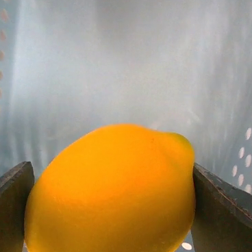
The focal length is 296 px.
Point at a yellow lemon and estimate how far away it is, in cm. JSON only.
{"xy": [112, 203], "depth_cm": 11.0}
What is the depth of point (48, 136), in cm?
26.0
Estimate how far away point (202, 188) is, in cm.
12.0
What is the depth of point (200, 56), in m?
0.220
